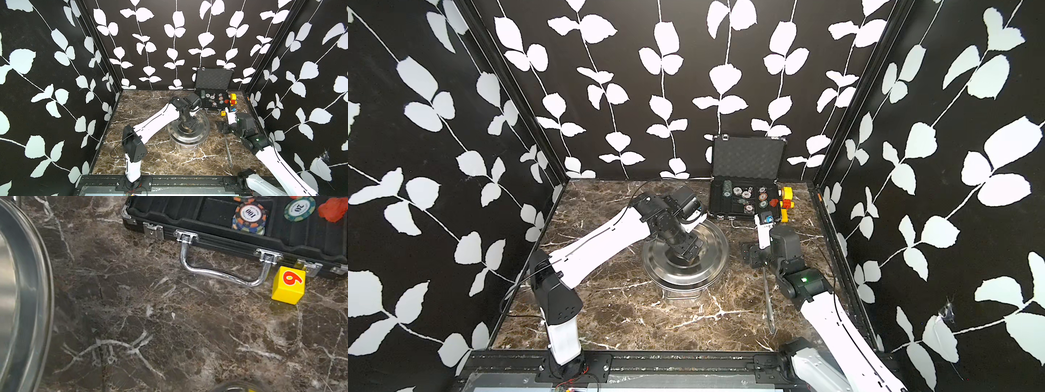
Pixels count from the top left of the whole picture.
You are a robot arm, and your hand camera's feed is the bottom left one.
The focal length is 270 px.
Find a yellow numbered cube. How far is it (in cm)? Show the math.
Pixel: (289, 283)
Edge pixels: (285, 302), (293, 268)
Size in the image = sqrt((293 - 285)^2 + (302 - 268)^2) = 35 px
Physical size ≈ 3.7 cm
Distance = focal length * physical size / size in the image = 270 * 3.7 / 35 = 28.5 cm
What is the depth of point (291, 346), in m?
0.297
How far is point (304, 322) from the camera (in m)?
0.307
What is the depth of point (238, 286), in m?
0.332
